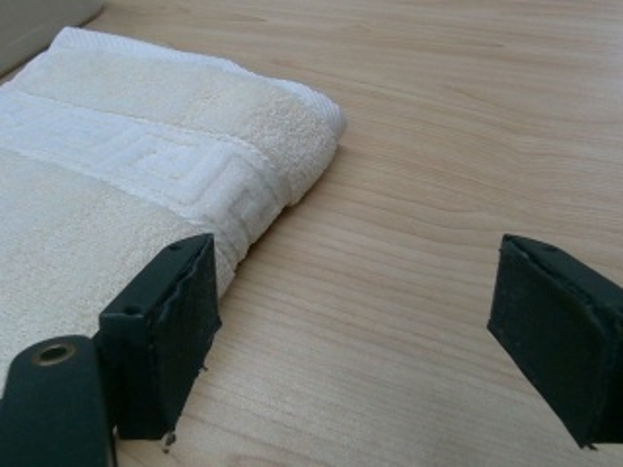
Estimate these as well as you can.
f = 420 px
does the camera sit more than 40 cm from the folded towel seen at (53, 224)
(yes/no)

No

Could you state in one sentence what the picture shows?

The picture shows a folded cream towel on a wood-grain surface, with dark gripper fingers at the edges of the view.

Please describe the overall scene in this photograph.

A folded cream-coloured towel with a paler decorative band lies on a light wood-grain surface at the left. The dark fingers of a gripper extend into view from the lower left and the right. Part of a greyish object is also visible in the upper-left corner.

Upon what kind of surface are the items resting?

They are resting on a light surface with a wood-grain appearance.

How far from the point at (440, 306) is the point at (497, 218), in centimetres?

5.2 cm

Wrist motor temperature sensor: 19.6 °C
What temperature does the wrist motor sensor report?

19.6 °C

